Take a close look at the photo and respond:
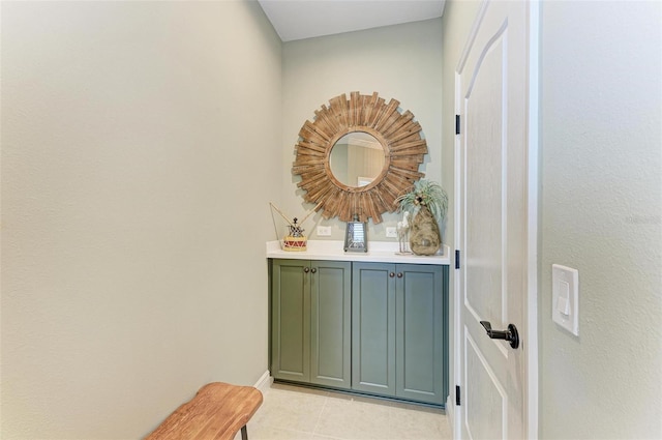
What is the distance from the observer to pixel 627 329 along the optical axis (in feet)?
1.32

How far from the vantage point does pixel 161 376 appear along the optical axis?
1188mm

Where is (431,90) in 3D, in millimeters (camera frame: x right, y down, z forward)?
(837, -1073, 2270)

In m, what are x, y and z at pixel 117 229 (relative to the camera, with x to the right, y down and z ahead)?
(-0.79, 0.03, 1.01)

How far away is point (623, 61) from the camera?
41cm

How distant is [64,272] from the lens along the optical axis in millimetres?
844

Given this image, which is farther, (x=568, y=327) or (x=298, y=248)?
(x=298, y=248)

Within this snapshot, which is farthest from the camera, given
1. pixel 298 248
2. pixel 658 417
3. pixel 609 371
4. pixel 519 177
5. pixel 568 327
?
pixel 298 248

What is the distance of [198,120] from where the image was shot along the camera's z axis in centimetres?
143

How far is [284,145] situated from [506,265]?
213 centimetres

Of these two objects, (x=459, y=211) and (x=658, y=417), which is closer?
(x=658, y=417)

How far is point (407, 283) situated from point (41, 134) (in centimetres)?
193

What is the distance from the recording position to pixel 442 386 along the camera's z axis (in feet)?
6.14

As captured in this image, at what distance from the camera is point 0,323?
70 cm

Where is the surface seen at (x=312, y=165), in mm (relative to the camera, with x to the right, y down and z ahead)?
(-164, -495, 2471)

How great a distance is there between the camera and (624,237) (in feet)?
1.35

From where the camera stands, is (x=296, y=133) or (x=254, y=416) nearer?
(x=254, y=416)

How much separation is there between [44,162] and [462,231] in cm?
168

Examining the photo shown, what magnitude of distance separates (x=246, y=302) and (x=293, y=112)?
5.63ft

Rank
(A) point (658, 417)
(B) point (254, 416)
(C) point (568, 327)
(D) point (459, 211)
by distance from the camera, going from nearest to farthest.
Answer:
(A) point (658, 417), (C) point (568, 327), (D) point (459, 211), (B) point (254, 416)

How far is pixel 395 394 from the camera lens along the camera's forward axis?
6.40 ft

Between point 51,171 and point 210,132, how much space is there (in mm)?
815

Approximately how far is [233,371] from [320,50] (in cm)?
265
